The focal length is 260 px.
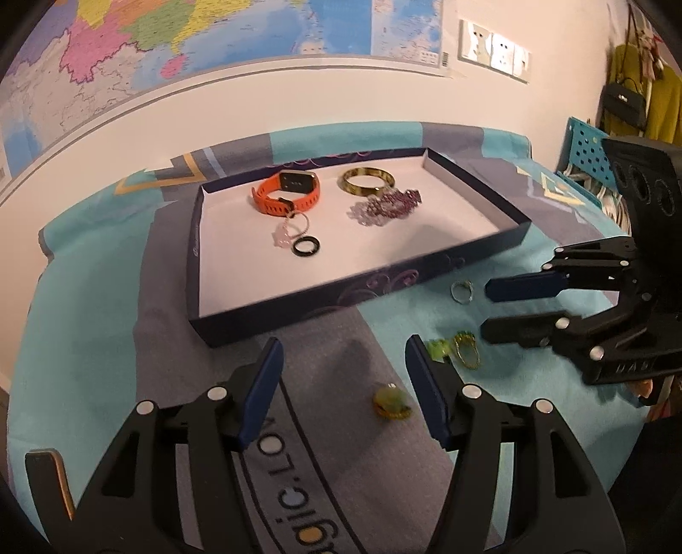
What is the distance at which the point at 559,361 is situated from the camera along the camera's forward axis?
14.0cm

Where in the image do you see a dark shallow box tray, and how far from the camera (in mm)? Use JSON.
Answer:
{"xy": [341, 294], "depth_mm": 162}

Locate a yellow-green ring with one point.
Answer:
(391, 405)

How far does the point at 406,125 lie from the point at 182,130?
0.348 meters

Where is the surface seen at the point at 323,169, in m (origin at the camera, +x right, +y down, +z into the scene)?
(-0.023, -0.124, 0.291)

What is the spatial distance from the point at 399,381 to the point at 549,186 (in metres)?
0.463

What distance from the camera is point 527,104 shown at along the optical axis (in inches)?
16.92

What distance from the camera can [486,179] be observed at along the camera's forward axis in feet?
1.082

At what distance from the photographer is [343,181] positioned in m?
0.284

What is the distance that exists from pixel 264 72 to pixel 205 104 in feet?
0.294

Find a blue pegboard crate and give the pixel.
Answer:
[586, 149]

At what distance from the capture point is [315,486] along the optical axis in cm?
9.8

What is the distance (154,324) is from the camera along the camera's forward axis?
15.8 centimetres

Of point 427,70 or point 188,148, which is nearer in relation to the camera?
point 188,148

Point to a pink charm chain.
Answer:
[290, 228]

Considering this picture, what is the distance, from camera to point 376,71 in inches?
12.17

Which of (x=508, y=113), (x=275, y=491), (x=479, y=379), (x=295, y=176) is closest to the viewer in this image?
(x=275, y=491)

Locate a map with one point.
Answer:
[171,43]

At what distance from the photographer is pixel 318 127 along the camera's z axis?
340 mm

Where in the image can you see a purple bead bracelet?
(386, 207)

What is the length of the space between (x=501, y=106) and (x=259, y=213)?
56.6 centimetres

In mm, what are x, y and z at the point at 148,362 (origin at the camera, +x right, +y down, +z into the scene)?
(-135, 60, 137)

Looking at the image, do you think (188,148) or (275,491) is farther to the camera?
(188,148)
